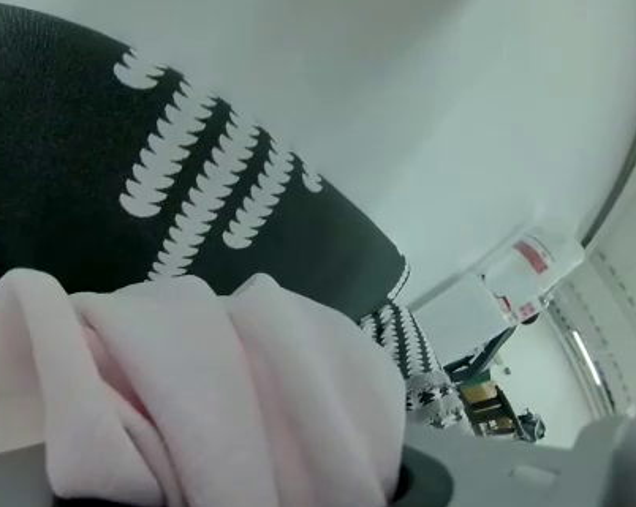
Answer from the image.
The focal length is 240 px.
the spot at 220,87 z-depth: 10in
the spot at 157,150 z-depth: 8in
the spot at 89,147 z-depth: 7in
the spot at 64,266 z-depth: 7in
the spot at 394,109 z-depth: 16in
the spot at 147,123 z-depth: 8in
